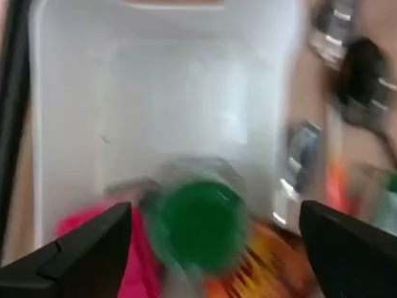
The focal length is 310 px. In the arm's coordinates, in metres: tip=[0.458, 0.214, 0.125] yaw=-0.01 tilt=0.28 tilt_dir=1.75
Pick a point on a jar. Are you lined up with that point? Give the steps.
Jar: pixel (198, 223)
Where the gripper would land: (215, 199)
Gap right in the image: about -0.008 m
Gap up in the image: about -0.010 m
Image right, in the arm's axes = (cos(yaw), sin(yaw)) = (cos(-0.01), sin(-0.01)) = (1.000, -0.010)
Image up, in the arm's axes = (-sin(yaw), cos(yaw)) = (0.010, 1.000)
Move = gap right * image right + gap up * image up = -0.008 * (1.000, -0.010) + (-0.010) * (0.010, 1.000) = (-0.008, -0.010) m
New position = tip + move = (0.458, 0.214) + (-0.008, -0.010) = (0.450, 0.204) m
Length of the move = sqrt((-0.008)^2 + (-0.010)^2) = 0.013 m
Lined up (within 0.02 m)? 0.013 < 0.02, so yes
